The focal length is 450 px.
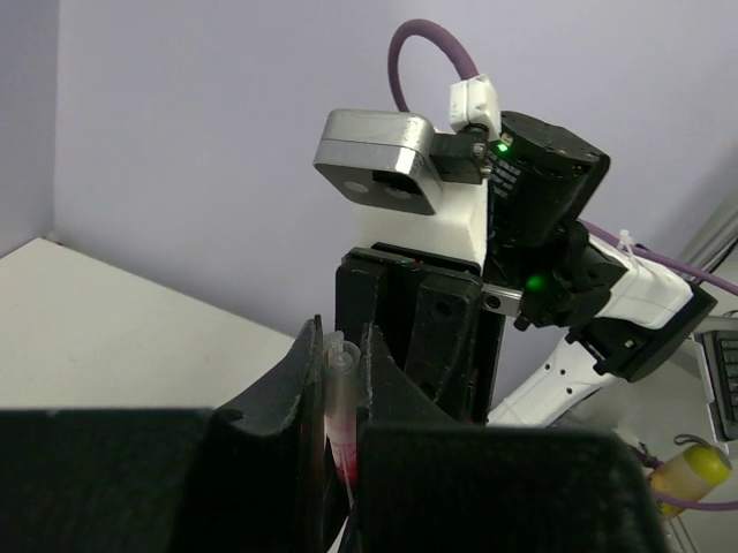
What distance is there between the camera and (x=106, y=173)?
2.462 feet

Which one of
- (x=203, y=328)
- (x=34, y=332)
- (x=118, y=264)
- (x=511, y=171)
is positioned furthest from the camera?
(x=118, y=264)

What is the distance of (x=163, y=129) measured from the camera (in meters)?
0.703

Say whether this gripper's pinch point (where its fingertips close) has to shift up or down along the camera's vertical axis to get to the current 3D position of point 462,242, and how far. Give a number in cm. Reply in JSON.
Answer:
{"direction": "up", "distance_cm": 3.3}

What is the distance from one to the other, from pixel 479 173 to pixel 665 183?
65.7 cm

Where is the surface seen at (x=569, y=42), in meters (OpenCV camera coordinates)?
(0.265, -0.313, 0.588)

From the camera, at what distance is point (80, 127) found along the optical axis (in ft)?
2.342

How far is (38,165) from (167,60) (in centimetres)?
28.0

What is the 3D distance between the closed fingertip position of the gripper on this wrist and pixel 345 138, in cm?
7.0

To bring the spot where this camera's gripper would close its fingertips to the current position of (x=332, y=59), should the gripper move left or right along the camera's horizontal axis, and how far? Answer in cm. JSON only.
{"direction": "left", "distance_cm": 4.3}

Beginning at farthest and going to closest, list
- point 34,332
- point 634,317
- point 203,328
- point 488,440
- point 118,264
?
point 118,264 > point 203,328 > point 34,332 > point 634,317 > point 488,440

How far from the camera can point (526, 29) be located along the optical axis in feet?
1.921

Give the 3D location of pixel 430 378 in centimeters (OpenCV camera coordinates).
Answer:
(2.4, 3.8, 17.4)

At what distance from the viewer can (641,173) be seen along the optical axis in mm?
665

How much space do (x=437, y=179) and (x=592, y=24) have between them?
563mm

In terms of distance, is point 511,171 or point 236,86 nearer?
point 511,171

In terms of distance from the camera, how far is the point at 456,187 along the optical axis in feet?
0.589

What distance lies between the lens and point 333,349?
0.128 metres

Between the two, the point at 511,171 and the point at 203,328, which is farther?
the point at 203,328

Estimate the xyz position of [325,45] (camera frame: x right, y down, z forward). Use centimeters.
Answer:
(-5.7, -32.3, 61.9)

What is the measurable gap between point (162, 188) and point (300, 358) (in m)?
0.746

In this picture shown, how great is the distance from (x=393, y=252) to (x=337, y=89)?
52.1 cm

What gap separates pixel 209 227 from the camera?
30.84 inches

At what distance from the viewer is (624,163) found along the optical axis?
661mm

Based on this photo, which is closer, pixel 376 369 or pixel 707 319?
pixel 376 369

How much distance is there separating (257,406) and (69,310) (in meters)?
0.747

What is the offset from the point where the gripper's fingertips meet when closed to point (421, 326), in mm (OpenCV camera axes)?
(27, 1, 25)
